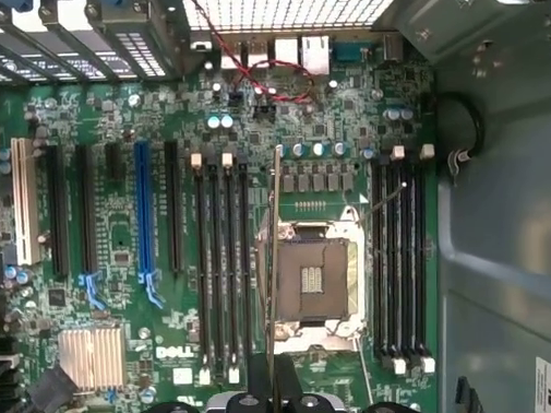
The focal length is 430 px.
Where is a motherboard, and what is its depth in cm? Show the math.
Position in the image: (128, 198)
Endpoints: (4, 274), (436, 224)
Apparent size = √((436 - 4)² + (274 - 224)²) = 435 px
Actual size ≈ 30.9 cm
Distance = focal length × actual size / apparent size = 430 × 30.9 / 435 = 30.5 cm
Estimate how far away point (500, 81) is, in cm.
23.1
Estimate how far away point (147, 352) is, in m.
0.312
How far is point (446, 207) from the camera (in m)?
0.303
